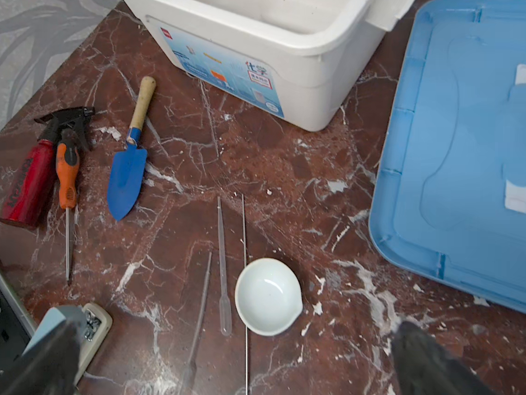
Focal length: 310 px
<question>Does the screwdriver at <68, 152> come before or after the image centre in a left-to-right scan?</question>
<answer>Before.</answer>
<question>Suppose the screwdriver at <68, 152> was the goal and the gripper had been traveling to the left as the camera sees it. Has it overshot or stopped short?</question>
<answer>Stopped short.</answer>
